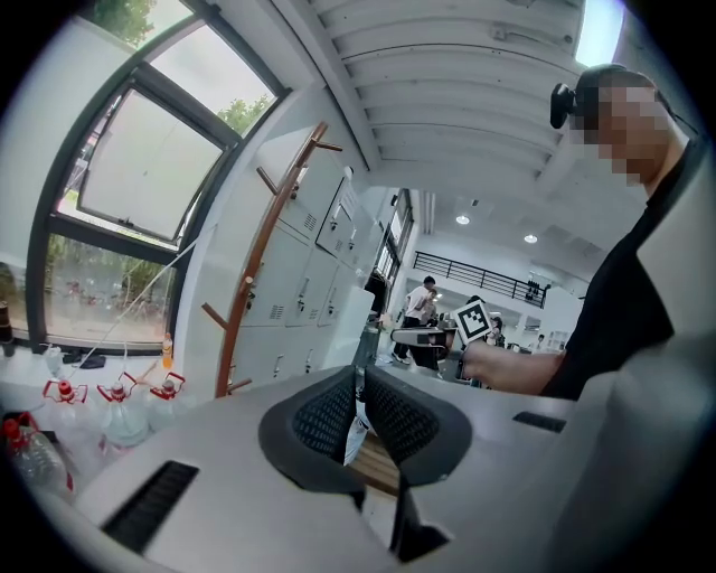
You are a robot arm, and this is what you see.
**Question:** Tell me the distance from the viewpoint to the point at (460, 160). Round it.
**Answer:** The point at (460, 160) sits about 1.5 metres away.

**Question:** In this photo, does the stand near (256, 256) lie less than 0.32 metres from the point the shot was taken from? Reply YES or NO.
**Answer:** NO.

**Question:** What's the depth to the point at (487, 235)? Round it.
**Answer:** I'd say 5.0 metres.

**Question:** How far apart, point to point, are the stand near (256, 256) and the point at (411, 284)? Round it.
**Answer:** Estimated: 5.6 metres.

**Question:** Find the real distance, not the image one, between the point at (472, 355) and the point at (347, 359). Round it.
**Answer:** Somewhere around 1.6 metres.

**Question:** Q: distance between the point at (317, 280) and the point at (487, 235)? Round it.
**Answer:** approx 6.4 metres

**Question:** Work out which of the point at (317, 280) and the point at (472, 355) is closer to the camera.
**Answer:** Going with the point at (472, 355).

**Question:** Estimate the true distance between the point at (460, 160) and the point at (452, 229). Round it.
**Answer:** My estimate is 4.7 metres.

